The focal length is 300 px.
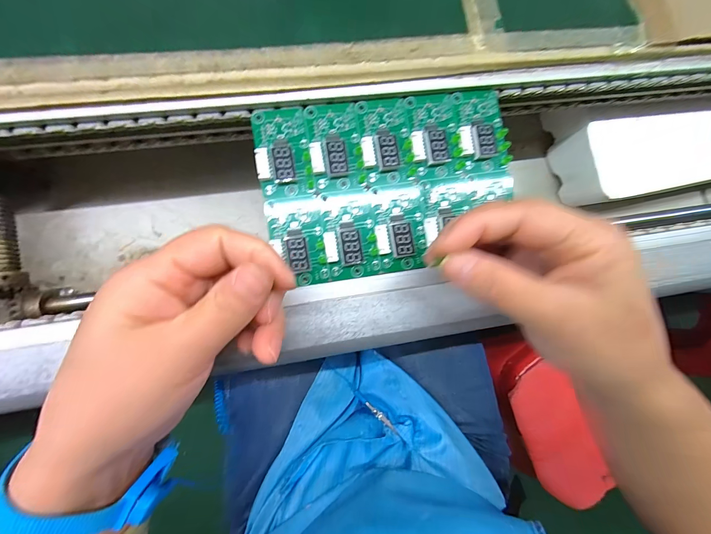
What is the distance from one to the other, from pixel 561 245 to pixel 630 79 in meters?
0.226

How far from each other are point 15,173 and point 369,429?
0.418m

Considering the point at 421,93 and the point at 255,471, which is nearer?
the point at 421,93

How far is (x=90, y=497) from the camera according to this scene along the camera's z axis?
0.133 meters

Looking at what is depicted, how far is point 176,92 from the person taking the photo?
200mm

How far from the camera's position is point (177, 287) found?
13.1 cm

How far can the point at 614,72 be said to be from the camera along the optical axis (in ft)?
0.801

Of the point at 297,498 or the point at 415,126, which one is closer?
the point at 415,126

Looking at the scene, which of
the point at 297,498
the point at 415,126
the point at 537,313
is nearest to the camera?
the point at 537,313

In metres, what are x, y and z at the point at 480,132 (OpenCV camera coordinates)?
(0.092, -0.098, 0.223)

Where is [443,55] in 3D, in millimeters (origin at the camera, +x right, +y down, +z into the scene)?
(62, -149, 216)

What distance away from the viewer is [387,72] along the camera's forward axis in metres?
0.214

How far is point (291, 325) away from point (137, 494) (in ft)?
0.357

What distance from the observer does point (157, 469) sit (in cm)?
15.9

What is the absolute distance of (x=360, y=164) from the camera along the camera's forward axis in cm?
21.7

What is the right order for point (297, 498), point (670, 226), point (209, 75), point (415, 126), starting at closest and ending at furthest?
point (209, 75)
point (415, 126)
point (670, 226)
point (297, 498)

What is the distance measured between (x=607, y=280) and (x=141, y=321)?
0.197 meters

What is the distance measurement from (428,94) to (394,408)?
330 millimetres

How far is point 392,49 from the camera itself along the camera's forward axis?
0.693ft

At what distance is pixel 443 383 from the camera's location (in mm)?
364

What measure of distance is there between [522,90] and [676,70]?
0.138 meters

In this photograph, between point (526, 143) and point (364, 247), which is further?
point (526, 143)

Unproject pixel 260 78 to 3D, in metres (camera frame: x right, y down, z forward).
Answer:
(-0.063, -0.124, 0.201)
